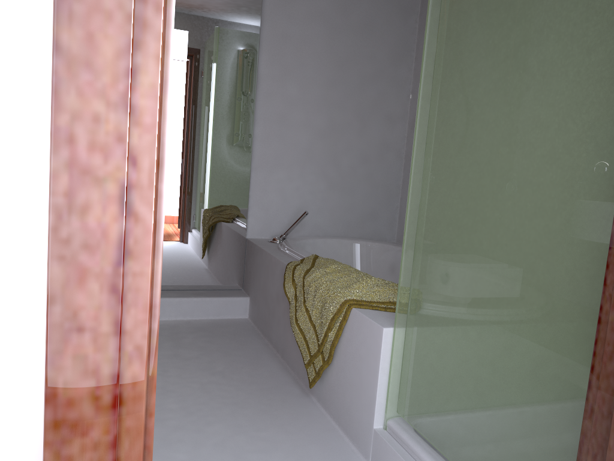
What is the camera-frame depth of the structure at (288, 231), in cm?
318.6
